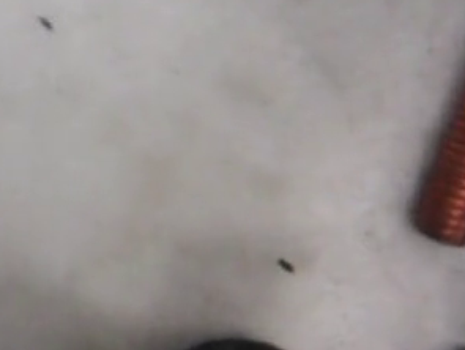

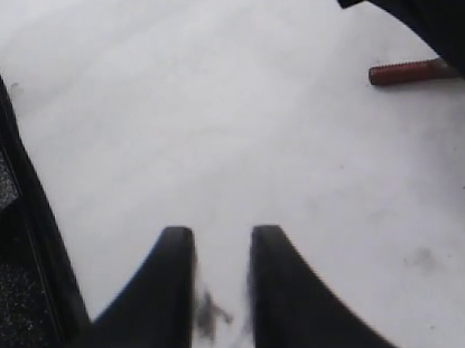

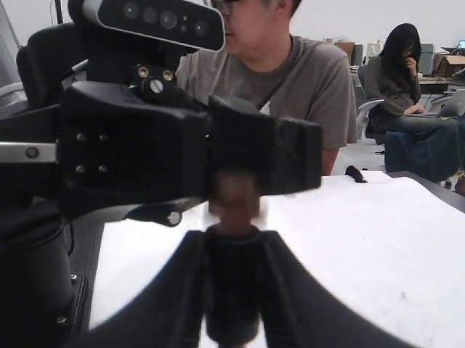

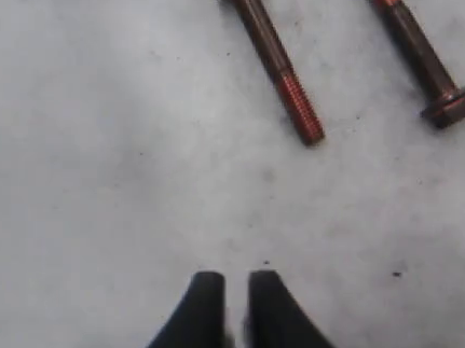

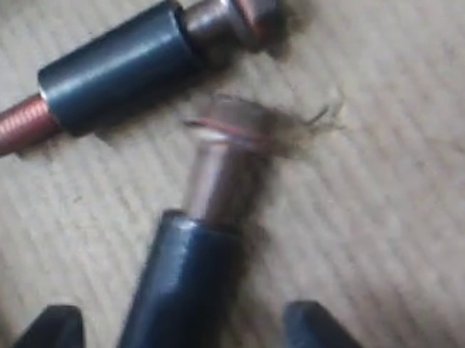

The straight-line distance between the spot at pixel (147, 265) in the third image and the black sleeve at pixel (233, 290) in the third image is 15.6 inches.
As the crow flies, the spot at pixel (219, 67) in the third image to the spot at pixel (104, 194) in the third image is 24.7 inches.
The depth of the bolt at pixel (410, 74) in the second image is 10.0 inches.
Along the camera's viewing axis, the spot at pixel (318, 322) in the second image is 3.2 inches out.
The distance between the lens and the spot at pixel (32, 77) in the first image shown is 3.9 inches.
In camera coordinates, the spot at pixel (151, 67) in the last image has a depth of 5.5 inches.
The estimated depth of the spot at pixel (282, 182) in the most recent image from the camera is 5.9 inches.
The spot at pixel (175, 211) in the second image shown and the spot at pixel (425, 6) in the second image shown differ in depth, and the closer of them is the spot at pixel (425, 6) in the second image shown.
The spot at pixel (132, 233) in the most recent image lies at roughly 6.2 inches from the camera.
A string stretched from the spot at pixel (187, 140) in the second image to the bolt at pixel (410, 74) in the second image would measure 4.5 inches.
